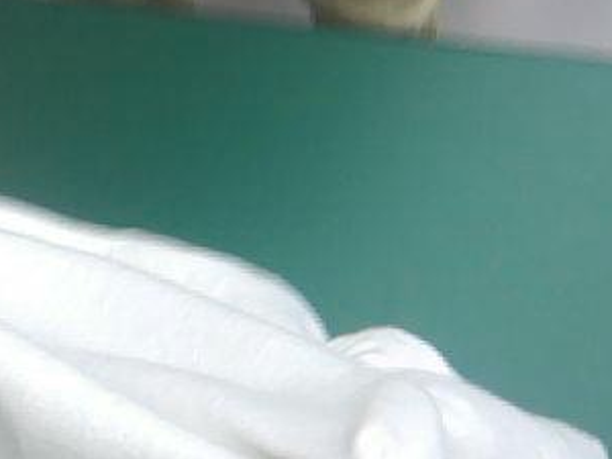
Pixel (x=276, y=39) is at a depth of 19.3 in.
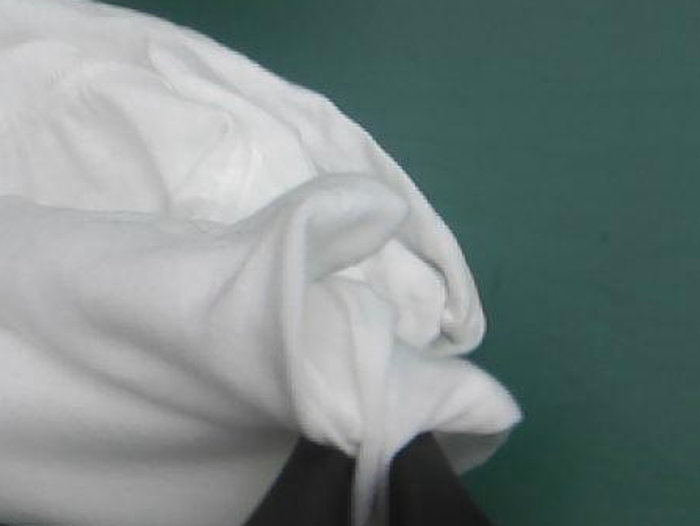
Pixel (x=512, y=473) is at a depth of 9.9 in.
